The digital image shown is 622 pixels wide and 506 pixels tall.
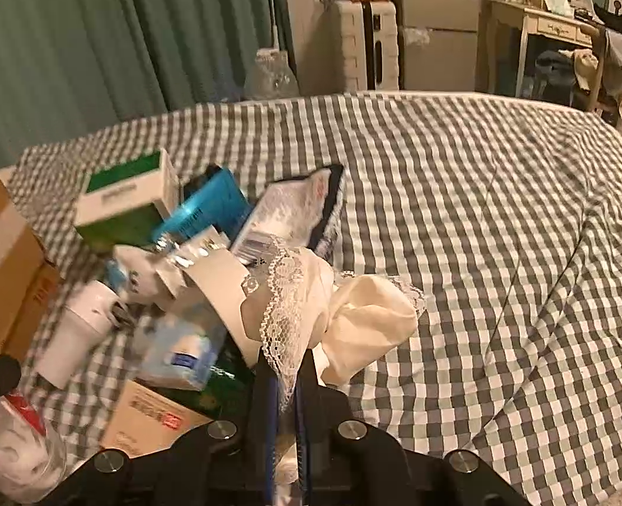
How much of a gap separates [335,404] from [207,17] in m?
2.143

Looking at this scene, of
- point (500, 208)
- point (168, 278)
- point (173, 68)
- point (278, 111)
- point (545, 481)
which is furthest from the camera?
point (173, 68)

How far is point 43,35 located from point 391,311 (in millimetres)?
1549

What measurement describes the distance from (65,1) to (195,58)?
875 millimetres

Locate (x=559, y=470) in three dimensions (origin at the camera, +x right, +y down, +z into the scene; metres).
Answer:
(0.168, 0.140, 0.165)

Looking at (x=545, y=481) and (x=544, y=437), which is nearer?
(x=545, y=481)

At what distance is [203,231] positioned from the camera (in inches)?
11.01

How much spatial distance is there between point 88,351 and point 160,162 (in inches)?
7.04

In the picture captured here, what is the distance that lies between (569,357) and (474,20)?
1721 mm

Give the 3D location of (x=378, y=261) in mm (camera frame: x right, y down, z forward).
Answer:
(56, 7, 301)

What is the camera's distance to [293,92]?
4.994ft

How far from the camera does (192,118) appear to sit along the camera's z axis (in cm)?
47.1

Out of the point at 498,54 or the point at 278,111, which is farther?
the point at 498,54

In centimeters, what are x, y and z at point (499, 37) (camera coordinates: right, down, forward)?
(103.9, -115.6, 151.5)

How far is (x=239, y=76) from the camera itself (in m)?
1.919

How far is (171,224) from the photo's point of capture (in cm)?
26.4

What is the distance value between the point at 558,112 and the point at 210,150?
546mm

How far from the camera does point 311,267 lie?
13.5 centimetres

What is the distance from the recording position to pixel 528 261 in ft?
0.945

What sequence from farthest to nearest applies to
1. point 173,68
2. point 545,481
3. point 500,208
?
point 173,68, point 500,208, point 545,481

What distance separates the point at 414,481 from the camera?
6.2 cm

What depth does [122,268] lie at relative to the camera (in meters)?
0.272

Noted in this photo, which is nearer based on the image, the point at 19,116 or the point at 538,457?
the point at 538,457
